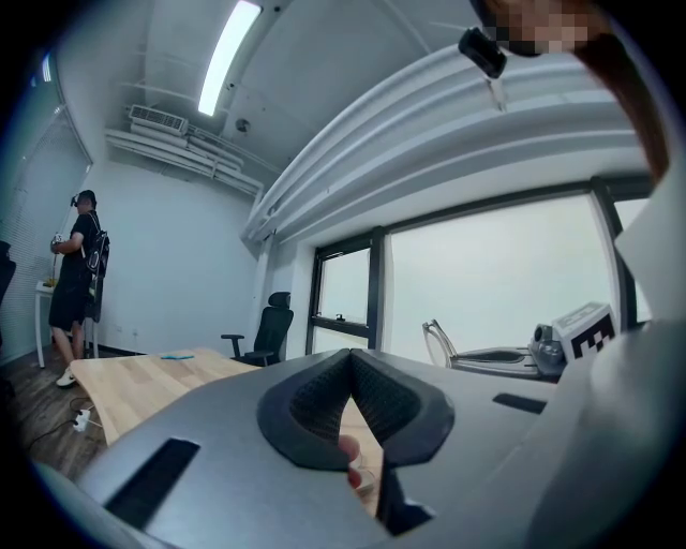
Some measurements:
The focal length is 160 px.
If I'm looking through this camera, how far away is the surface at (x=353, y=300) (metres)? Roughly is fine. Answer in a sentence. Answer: The camera is 1.5 m from the surface at (x=353, y=300).
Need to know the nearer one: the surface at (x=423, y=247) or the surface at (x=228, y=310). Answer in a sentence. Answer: The surface at (x=423, y=247) sits closer.
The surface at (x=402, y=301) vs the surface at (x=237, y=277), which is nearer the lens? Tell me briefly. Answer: Looks like the surface at (x=402, y=301).
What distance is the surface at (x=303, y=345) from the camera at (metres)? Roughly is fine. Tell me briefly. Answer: Somewhere near 1.7 m.
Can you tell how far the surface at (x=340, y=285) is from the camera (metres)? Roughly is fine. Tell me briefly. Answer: 1.7 m, roughly.
